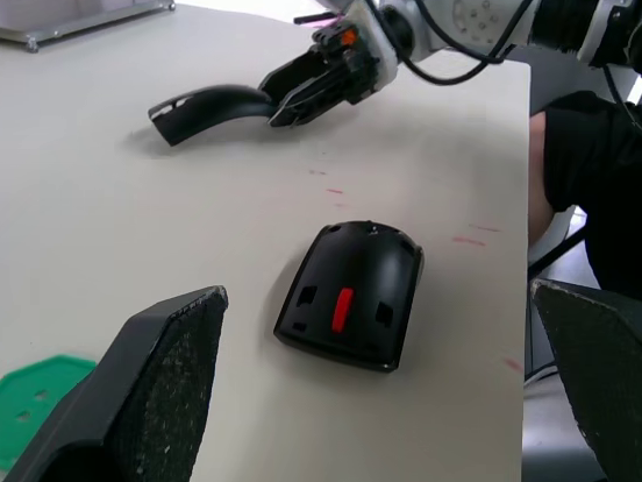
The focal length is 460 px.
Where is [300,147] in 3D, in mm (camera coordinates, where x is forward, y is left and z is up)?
(377, 16, 76)

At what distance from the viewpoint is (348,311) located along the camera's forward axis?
199 millimetres

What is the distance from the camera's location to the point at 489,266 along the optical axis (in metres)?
0.27

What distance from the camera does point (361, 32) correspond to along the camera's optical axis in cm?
36.2

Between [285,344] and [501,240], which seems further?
[501,240]

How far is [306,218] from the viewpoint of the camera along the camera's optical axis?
0.30m

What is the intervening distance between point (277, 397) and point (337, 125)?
283 millimetres

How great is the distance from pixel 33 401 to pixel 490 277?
0.744 ft

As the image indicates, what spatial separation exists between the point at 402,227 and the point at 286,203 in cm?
7.9

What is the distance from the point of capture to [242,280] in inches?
9.79

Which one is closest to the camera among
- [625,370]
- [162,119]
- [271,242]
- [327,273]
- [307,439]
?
[625,370]

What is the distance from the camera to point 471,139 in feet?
1.34

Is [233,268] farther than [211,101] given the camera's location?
No

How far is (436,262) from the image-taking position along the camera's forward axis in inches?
10.54

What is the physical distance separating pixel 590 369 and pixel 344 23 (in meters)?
0.34

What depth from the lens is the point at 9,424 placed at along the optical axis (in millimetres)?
169

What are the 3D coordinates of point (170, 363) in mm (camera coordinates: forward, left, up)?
(72, 24, -19)

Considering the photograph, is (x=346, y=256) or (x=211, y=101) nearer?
(x=346, y=256)

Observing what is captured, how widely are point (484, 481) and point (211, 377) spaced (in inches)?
4.88

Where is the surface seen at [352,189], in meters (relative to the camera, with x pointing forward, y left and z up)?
(0.329, -0.024, 0.037)

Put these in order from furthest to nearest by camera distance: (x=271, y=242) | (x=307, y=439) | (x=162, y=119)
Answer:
1. (x=162, y=119)
2. (x=271, y=242)
3. (x=307, y=439)

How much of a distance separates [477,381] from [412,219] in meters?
0.13

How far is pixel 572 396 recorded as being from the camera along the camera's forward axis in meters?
0.09
